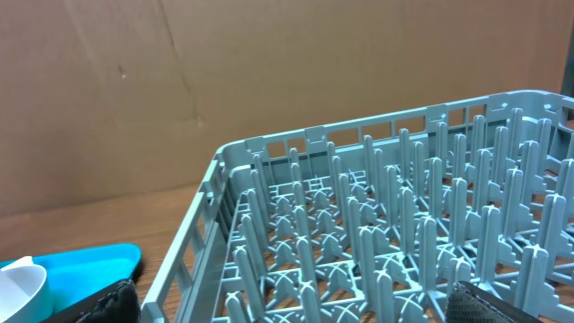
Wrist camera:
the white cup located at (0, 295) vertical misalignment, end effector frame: down by 176 millimeters
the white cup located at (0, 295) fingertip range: 391 millimeters
